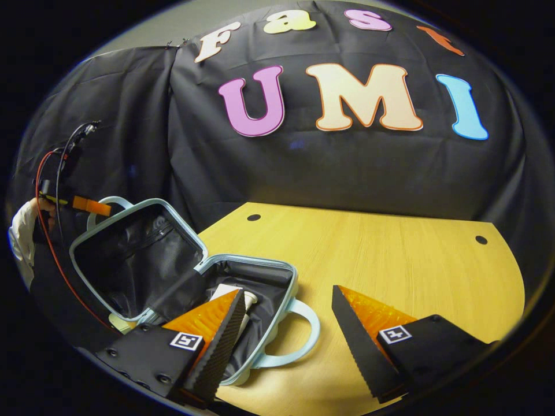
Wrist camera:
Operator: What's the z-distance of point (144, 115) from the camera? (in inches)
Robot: 26.3 in
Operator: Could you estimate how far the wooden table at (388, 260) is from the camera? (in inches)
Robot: 16.2 in
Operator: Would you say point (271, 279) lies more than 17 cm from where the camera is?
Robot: yes
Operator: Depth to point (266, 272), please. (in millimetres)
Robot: 351 mm
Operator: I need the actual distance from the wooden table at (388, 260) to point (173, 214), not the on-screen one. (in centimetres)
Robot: 56.0 cm
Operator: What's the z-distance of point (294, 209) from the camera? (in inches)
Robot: 30.6 in
